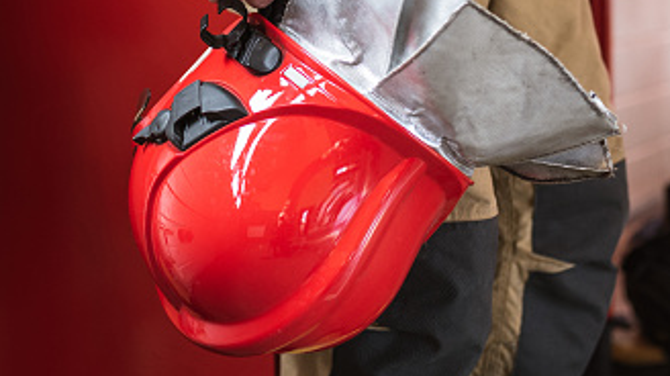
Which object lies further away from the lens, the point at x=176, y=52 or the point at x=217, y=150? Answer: point at x=176, y=52
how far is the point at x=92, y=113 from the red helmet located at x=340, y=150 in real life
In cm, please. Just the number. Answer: 39.0
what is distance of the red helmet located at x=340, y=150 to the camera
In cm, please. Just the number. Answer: 107.2
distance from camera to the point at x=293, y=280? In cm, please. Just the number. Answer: 106.4
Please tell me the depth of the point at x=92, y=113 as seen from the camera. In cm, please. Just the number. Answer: 136.4
